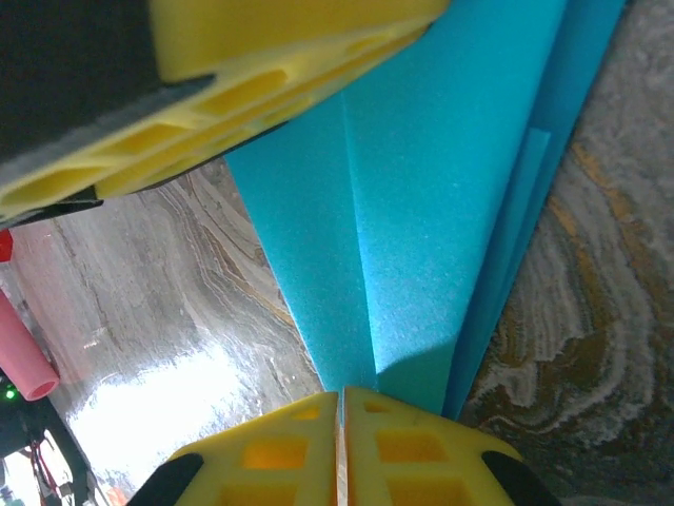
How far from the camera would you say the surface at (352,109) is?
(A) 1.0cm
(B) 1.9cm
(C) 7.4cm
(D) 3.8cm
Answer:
C
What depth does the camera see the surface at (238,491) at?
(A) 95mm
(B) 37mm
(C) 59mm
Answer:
C
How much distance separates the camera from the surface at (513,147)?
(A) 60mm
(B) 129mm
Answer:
A
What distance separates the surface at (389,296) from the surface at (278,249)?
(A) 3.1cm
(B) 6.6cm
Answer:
A
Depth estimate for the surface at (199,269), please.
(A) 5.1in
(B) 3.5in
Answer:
A
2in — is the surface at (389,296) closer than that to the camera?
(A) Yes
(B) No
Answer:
B
